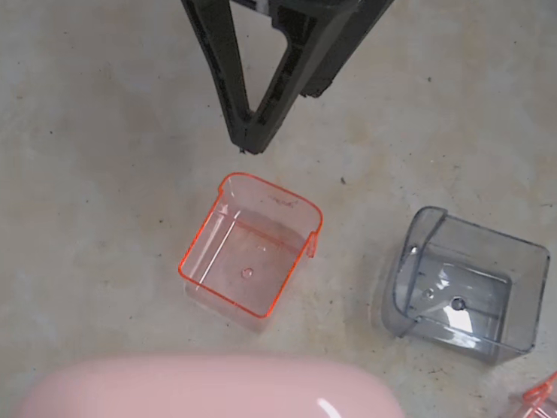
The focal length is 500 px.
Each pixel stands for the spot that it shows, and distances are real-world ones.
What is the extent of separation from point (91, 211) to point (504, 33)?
267mm

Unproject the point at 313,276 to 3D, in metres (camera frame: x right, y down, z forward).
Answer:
(0.017, 0.034, 0.264)

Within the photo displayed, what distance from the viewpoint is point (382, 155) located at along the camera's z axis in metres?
0.30

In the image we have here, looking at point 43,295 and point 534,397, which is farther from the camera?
point 43,295

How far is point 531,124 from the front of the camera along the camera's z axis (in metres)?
0.31

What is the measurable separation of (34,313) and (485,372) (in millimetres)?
224

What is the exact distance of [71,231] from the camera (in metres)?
0.27

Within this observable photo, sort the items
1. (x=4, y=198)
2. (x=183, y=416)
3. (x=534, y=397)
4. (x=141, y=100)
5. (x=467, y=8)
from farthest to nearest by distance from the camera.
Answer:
(x=467, y=8) → (x=141, y=100) → (x=4, y=198) → (x=534, y=397) → (x=183, y=416)

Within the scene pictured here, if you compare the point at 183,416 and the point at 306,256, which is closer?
the point at 183,416

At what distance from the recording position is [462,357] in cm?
24.7

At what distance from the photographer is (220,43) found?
0.660 ft

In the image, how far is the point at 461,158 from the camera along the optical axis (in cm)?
30.2

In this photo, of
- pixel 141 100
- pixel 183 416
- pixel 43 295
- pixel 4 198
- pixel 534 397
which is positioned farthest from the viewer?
pixel 141 100

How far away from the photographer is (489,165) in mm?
300

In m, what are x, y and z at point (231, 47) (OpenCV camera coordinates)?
(-0.019, -0.058, 0.205)

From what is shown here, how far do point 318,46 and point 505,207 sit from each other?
15.9 centimetres

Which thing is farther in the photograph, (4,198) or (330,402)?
(4,198)

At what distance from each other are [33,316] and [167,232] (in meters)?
0.08

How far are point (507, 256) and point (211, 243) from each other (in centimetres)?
14.2

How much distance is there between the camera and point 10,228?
0.896ft

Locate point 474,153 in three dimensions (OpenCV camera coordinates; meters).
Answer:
(0.104, -0.026, 0.303)

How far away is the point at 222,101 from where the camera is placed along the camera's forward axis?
21.4 centimetres
